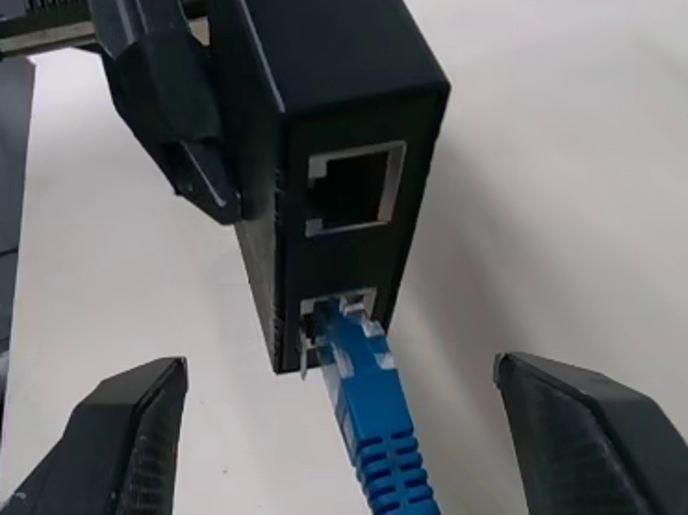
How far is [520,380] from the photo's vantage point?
0.106 metres

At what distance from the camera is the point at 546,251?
0.730 ft

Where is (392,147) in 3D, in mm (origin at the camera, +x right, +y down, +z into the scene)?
(6, -14, 95)

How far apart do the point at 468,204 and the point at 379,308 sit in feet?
0.432

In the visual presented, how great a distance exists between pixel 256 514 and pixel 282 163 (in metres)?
0.117

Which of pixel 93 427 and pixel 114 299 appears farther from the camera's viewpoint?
pixel 114 299

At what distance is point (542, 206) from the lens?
0.234 m

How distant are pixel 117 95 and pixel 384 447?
0.069 m

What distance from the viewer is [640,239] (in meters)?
0.218

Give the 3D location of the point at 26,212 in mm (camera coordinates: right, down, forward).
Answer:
(-132, -19, 295)

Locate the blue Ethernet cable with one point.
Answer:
(382, 434)

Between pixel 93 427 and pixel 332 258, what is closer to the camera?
pixel 93 427

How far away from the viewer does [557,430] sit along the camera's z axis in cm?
8.7

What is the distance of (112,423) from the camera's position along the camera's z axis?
0.246ft

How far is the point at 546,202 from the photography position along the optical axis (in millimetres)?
235

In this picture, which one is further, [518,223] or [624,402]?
[518,223]

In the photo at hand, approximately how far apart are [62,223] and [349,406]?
21.5cm

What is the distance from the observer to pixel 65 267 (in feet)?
0.878
